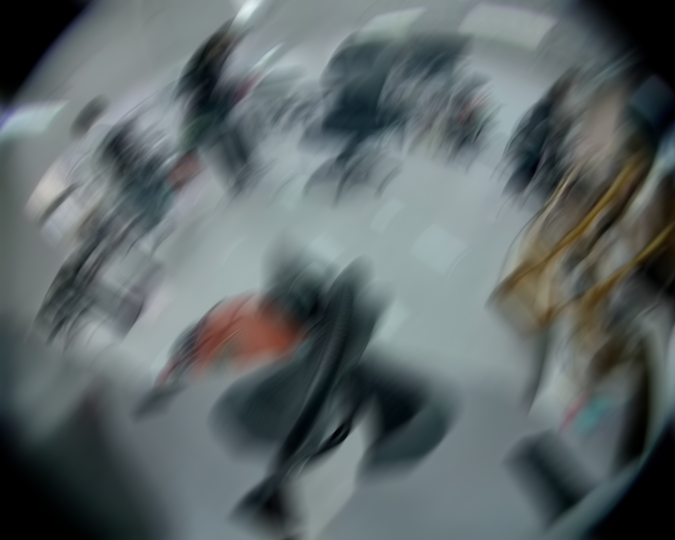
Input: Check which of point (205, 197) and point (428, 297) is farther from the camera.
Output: point (205, 197)
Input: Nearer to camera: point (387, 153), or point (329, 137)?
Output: point (329, 137)
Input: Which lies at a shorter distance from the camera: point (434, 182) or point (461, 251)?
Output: point (461, 251)
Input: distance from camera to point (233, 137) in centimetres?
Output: 109.0
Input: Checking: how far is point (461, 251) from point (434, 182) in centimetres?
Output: 83.4
